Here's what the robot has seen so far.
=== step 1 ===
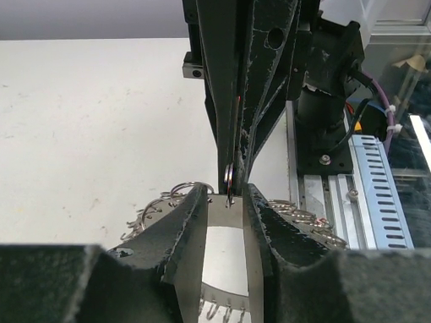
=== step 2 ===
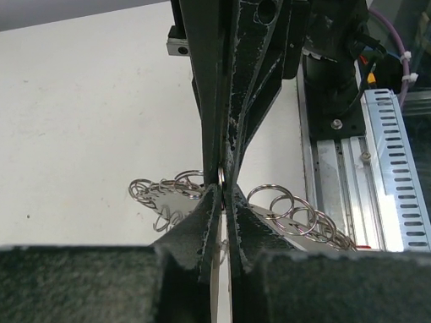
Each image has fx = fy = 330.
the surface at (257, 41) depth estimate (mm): 133
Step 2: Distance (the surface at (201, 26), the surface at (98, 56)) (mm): 538
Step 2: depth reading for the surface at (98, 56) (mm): 609
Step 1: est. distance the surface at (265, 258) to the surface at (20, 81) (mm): 671
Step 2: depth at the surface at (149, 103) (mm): 523
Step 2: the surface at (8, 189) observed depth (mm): 512
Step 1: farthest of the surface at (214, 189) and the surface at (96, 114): surface at (96, 114)
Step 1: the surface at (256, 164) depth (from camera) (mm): 431
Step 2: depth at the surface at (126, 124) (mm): 516
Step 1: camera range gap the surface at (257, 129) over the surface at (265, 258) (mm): 118
